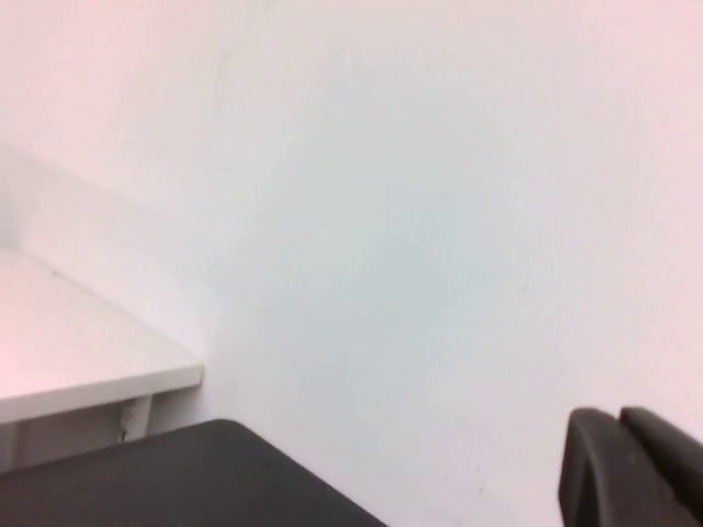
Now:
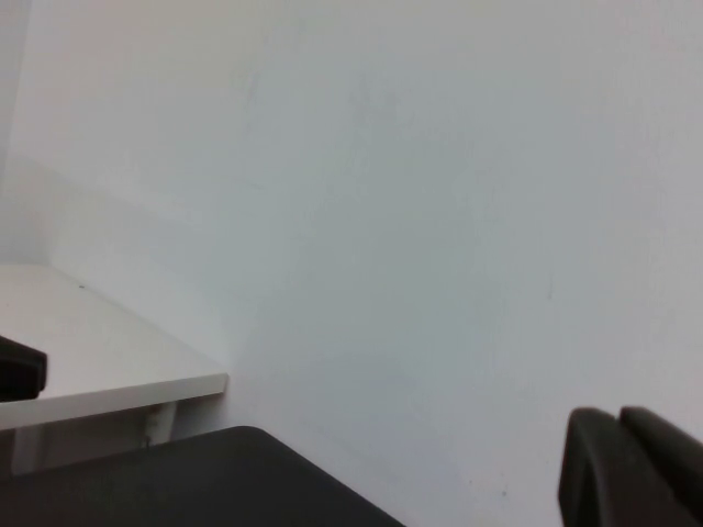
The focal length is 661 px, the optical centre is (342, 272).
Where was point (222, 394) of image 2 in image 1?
[199, 386]
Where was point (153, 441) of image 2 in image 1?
[129, 435]
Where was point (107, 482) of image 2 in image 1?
[76, 483]
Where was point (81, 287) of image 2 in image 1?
[55, 274]
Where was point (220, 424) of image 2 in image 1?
[197, 416]
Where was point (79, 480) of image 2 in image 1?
[48, 481]
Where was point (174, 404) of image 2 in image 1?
[149, 396]
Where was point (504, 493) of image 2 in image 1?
[481, 490]
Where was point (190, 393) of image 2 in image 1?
[165, 386]
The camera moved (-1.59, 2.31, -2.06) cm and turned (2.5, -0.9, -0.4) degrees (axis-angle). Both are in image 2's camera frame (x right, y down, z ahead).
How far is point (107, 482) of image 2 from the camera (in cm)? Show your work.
In image 1: (76, 483)
Lens distortion: small
With the camera's turn undone = (76, 483) rotated by (-2.5, 0.9, 0.4) degrees = (83, 512)
Shift in y = 512 − 482 = 30 px
Pixels from centre = 512 − 272 = 240 px
Depth = (focal length × move down − pixels from centre × move ahead) / shift = (661 × 2.31 − 240 × (-2.06)) / 30 = (1526.91 − (-494.4)) / 30 = 2021.31 / 30 = 67.4 cm
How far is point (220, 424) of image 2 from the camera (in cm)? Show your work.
In image 1: (197, 416)
Lens distortion: small
With the camera's turn undone = (197, 416) rotated by (-2.5, 0.9, 0.4) degrees = (205, 445)
Shift in y = 445 − 424 = 21 px
Pixels from centre = 445 − 272 = 173 px
Depth = (focal length × move down − pixels from centre × move ahead) / shift = (661 × 2.31 − 173 × (-2.06)) / 21 = (1526.91 − (-356.38)) / 21 = 1883.29 / 21 = 89.7 cm
